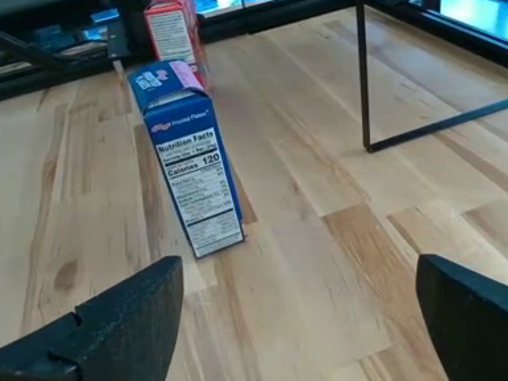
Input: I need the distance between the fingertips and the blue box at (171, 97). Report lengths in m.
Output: 0.172 m
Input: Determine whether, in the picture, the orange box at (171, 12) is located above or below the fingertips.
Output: above
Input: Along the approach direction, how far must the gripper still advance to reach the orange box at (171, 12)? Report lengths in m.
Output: 0.376 m
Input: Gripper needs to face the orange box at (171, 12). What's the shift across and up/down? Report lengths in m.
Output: 0.106 m left; 0.078 m up
